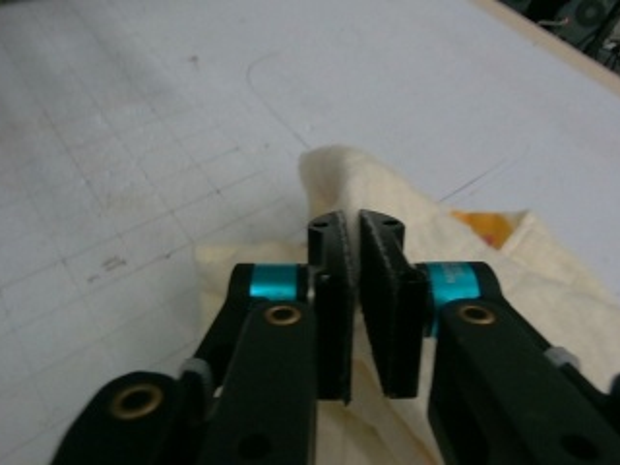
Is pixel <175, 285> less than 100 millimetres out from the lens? no
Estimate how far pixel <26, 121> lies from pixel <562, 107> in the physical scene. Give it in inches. 12.7 inches
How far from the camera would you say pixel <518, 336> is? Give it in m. 0.061 metres
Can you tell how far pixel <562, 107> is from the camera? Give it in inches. 11.1 inches
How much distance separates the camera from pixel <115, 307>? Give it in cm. 16.0 centimetres
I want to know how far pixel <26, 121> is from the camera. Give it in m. 0.207 metres
